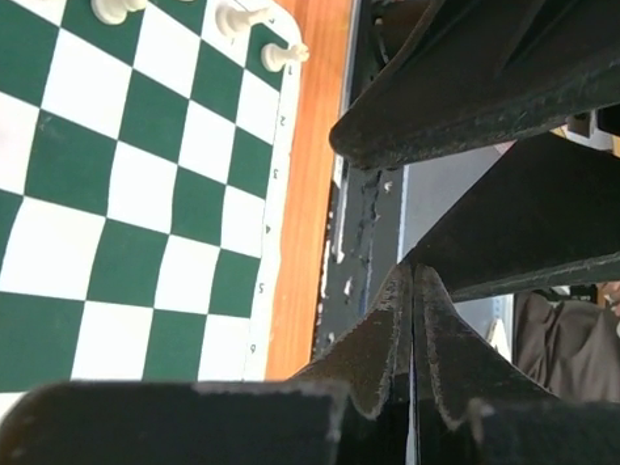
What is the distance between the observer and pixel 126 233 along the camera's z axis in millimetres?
284

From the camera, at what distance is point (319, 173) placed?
0.425 meters

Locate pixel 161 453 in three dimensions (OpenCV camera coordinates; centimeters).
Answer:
(-0.8, 1.3, 3.5)

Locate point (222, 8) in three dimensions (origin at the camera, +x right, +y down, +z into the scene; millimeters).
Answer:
(-49, -130, 338)

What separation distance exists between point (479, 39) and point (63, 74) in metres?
0.199

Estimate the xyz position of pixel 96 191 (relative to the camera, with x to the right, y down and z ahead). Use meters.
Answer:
(-0.092, -0.018, 0.271)

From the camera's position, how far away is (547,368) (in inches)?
43.31

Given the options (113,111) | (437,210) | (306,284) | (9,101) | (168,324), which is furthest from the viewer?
(437,210)

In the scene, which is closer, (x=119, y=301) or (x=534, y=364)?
(x=119, y=301)

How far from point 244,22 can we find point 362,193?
0.627ft

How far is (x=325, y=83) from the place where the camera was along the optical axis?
437 millimetres

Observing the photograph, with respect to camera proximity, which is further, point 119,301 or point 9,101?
point 119,301

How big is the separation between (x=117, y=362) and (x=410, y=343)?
0.715 feet

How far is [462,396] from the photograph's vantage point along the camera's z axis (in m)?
0.069

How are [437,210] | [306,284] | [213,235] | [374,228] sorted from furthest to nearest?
[437,210], [374,228], [306,284], [213,235]

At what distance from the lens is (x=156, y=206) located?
299 millimetres

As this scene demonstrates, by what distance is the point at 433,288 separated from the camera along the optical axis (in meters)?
0.118

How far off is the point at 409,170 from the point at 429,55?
1.470 ft

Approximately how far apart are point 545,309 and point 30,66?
1.114 meters

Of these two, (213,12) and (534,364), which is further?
(534,364)

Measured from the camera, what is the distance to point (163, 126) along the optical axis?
0.304 metres

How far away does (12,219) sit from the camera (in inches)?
9.50

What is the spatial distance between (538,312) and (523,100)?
115.2cm
